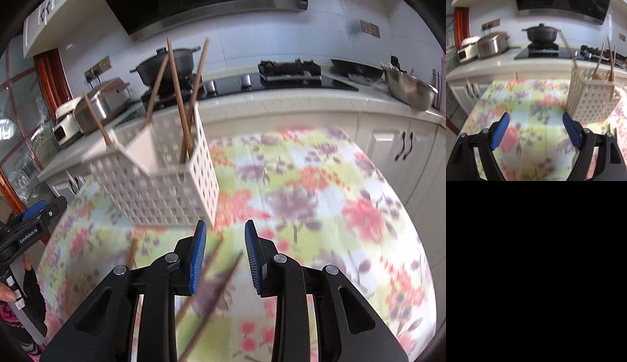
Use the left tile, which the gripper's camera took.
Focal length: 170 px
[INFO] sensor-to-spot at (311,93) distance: 33.0 centimeters
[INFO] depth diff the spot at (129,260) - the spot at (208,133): -21.2 centimeters
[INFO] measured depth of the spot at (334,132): 36.0 centimeters
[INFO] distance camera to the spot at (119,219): 28.6 centimeters
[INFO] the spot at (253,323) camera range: 13.1 centimeters
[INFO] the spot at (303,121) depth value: 37.5 centimeters
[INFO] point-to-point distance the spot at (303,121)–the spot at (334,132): 8.9 centimeters
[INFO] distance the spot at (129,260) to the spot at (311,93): 49.6 centimeters
